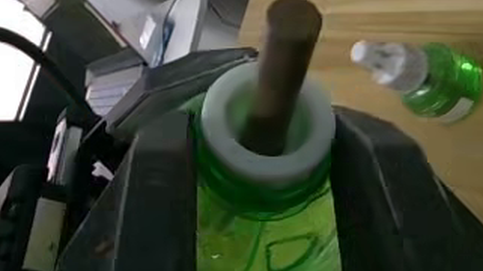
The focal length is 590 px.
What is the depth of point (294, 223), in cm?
9.9
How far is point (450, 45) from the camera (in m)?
0.369
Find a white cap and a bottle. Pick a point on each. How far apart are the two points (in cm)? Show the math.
White cap: pixel (396, 65), depth ~ 32.9 cm
Bottle: pixel (440, 82), depth ~ 33.6 cm
Difference across the image ~ 2.9 cm
Depth difference = 33.6 - 32.9 = 0.7 cm
Distance = sqrt(difference across the image**2 + depth difference**2) = sqrt(2.9**2 + 0.7**2) = 3.0 cm
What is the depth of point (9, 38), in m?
0.209
